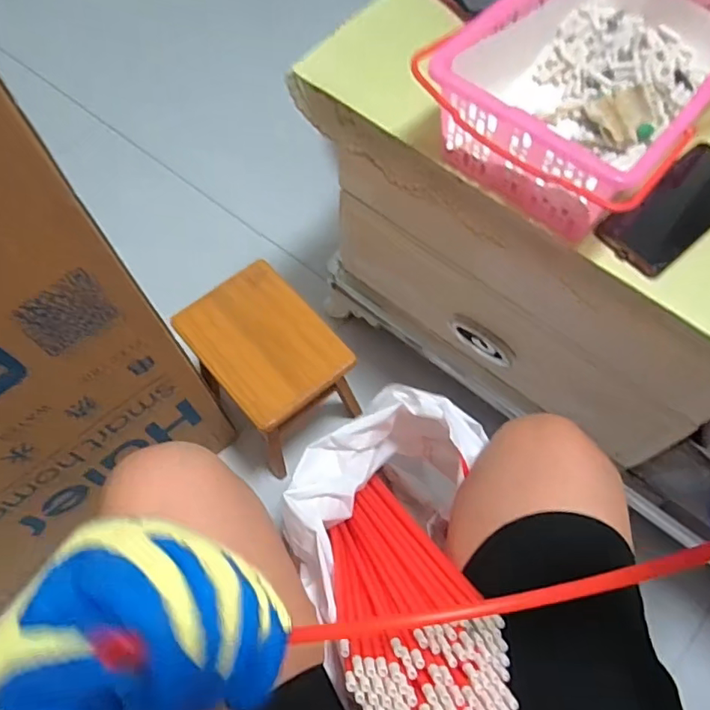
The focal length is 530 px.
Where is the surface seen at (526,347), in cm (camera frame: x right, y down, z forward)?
(23.8, -0.6, 74.3)

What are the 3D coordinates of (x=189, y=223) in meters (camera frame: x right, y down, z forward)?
(-0.344, -0.263, 1.148)

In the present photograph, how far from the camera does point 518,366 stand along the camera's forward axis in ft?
2.60

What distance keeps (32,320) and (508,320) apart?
0.55 metres

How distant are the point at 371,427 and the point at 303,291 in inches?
21.16

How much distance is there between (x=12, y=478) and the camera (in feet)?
1.97

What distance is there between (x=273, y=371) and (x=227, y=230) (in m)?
0.52

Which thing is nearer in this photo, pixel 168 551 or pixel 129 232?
pixel 168 551

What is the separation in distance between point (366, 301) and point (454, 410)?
1.262 ft

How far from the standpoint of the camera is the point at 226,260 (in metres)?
1.10

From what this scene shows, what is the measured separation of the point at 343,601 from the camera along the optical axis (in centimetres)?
47.6

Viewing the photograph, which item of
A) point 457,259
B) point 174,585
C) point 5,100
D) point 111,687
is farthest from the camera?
point 457,259

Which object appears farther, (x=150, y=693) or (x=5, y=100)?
(x=5, y=100)

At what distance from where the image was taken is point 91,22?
1.67 m

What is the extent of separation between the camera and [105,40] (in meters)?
1.68

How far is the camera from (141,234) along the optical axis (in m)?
1.08

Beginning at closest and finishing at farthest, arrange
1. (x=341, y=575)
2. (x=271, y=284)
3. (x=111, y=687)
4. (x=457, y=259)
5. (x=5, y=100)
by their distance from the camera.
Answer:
1. (x=111, y=687)
2. (x=5, y=100)
3. (x=341, y=575)
4. (x=457, y=259)
5. (x=271, y=284)

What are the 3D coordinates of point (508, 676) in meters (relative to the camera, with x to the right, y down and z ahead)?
(0.124, 0.262, 0.398)

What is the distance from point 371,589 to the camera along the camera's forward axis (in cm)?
49.2

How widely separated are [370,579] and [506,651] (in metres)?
0.15

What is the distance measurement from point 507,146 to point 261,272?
1.430 feet

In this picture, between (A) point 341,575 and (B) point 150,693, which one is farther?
(A) point 341,575

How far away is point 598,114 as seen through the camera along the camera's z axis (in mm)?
567
